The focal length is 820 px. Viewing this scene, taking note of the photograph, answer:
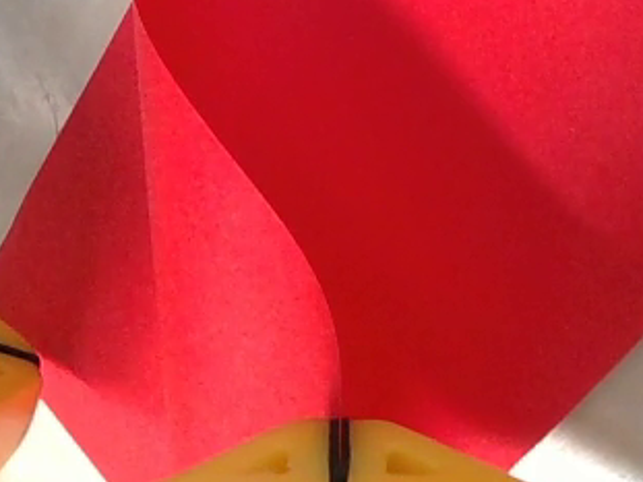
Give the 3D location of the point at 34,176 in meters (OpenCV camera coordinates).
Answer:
(-0.055, -0.013, 0.157)

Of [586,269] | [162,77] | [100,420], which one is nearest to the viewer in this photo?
[586,269]

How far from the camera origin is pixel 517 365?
0.114 m

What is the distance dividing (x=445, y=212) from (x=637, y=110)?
0.029 meters

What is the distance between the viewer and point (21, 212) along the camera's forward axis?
0.524 feet

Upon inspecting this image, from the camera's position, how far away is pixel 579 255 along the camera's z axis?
107 millimetres

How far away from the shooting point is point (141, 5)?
13.3 centimetres

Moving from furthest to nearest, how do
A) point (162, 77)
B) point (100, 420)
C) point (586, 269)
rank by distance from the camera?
point (100, 420), point (162, 77), point (586, 269)

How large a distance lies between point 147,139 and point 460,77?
0.058 meters

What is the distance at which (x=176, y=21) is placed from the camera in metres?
0.131

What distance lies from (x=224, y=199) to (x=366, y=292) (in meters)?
0.029

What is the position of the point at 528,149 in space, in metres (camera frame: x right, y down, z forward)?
(0.028, -0.012, 0.108)

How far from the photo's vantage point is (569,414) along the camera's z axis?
0.113 meters

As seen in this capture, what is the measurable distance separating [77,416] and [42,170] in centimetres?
4.8

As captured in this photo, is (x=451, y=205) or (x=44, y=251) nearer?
(x=451, y=205)

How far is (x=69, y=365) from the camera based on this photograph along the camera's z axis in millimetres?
159

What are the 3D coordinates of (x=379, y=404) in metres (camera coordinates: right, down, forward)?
(0.009, 0.024, 0.124)

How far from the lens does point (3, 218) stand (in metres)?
0.163

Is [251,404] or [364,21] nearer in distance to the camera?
[364,21]

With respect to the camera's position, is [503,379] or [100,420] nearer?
[503,379]

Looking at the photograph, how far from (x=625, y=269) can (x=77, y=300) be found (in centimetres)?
9.9

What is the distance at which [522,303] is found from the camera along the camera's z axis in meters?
0.112

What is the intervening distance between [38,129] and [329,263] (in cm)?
6.7
